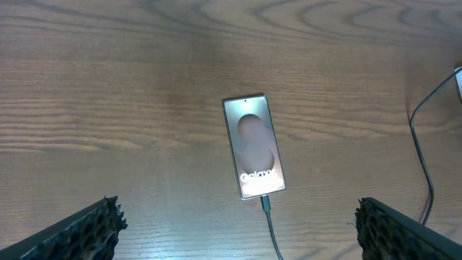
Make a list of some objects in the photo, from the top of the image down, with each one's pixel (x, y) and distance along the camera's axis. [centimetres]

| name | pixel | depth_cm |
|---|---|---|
| silver rectangular device | [251, 134] | 38.7 |
| black cable | [265, 200] | 37.7 |

